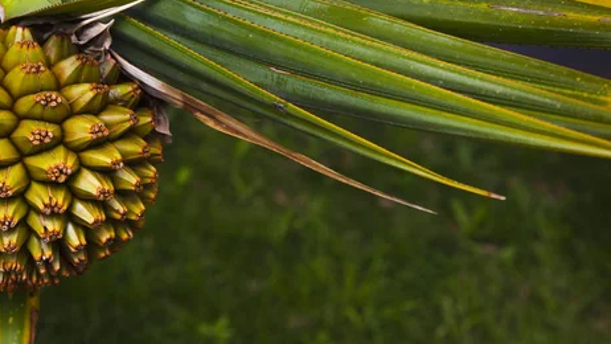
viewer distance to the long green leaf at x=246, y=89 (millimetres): 645
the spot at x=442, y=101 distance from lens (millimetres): 628
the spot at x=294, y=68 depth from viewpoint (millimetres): 657
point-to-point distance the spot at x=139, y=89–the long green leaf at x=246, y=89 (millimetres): 80
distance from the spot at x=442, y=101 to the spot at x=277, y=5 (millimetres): 128
